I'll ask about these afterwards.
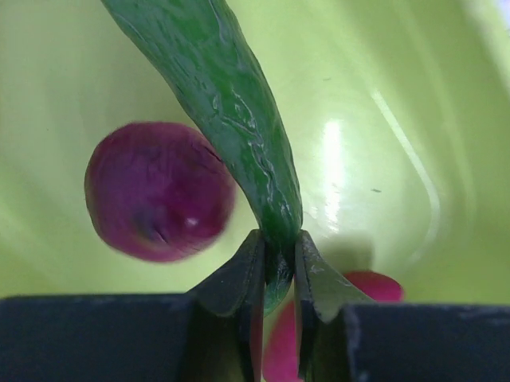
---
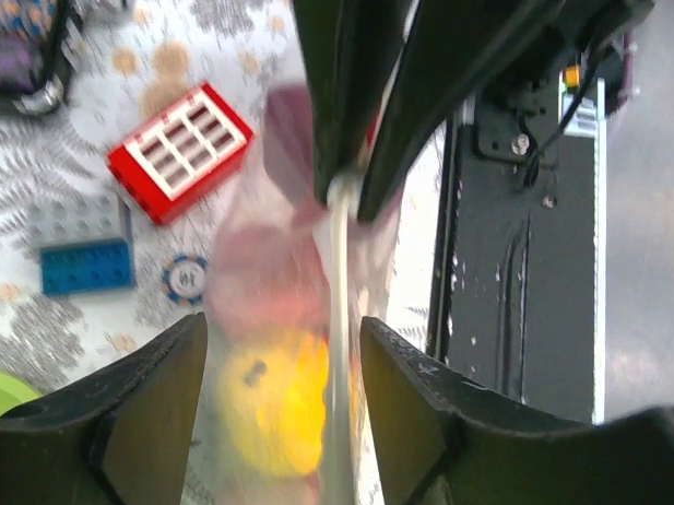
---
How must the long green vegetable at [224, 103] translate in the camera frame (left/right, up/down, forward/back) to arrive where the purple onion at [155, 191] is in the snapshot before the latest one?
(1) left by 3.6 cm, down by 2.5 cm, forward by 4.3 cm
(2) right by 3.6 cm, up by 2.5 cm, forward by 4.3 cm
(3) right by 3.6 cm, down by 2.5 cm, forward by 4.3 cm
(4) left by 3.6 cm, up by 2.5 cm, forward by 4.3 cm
(1)
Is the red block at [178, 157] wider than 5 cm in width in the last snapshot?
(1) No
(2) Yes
(2)
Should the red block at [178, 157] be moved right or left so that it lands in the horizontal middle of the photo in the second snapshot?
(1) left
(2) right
(2)
